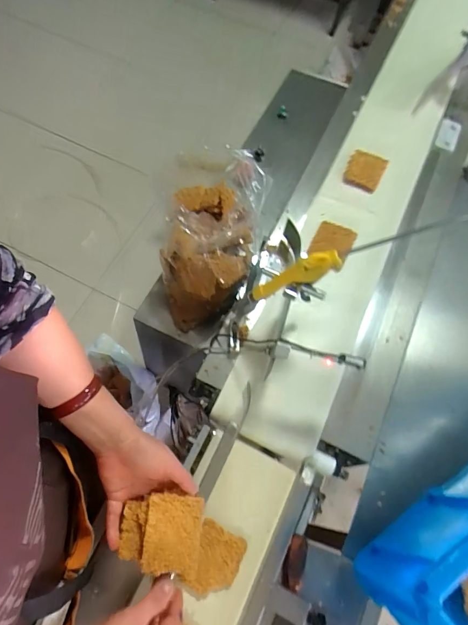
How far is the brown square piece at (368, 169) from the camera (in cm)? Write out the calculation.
Endpoints: (346, 163), (381, 177)
Real span: about 7.7 cm
Apparent span = sqrt((381 - 346)^2 + (177 - 163)^2) = 38 px
Focal length: about 390 px
Depth = focal length * real span / apparent span = 390 * 7.7 / 38 = 79.0 cm
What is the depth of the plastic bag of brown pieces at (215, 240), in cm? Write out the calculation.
Endpoints: (233, 152), (192, 331)
Real span: about 32.2 cm
Apparent span = sqrt((233 - 192)^2 + (331 - 152)^2) = 184 px
Depth = focal length * real span / apparent span = 390 * 32.2 / 184 = 68.3 cm
